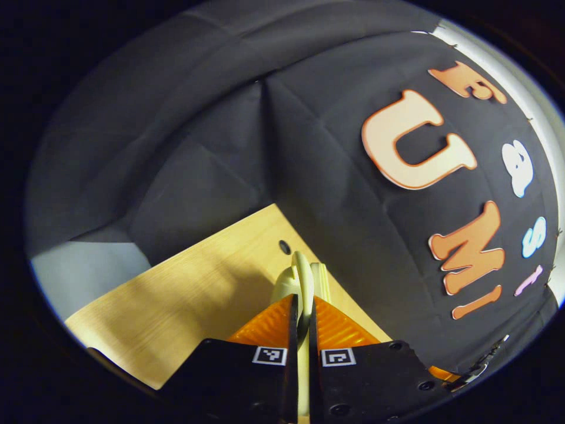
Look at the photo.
what is distance of point [257, 274] to the camera
Options: 234 millimetres | 430 millimetres
430 millimetres

How far is point [453, 245] away from point [288, 239]?
Options: 332 millimetres | 606 millimetres | 2020 millimetres | 1107 millimetres
606 millimetres

170 millimetres — is point [453, 245] closer than that to the camera?
Options: Yes | No
No

how far is it point [291, 332] to point [257, 274]
Options: 714 millimetres | 369 millimetres
369 millimetres

Along the viewing direction, how far away is point [252, 269]?
Options: 428 millimetres | 248 millimetres | 144 millimetres | 84 millimetres
428 millimetres

How much distance separates the camera from point [352, 152]?
Options: 2350 millimetres | 1106 millimetres | 521 millimetres | 4991 millimetres
521 millimetres

How far would I have to move to get from point [352, 152] to point [252, 269] in a straight line?
Options: 311 millimetres | 203 millimetres | 474 millimetres
474 millimetres

What is the distance between the camera and point [288, 239]?
Options: 302 millimetres | 445 millimetres | 655 millimetres
655 millimetres

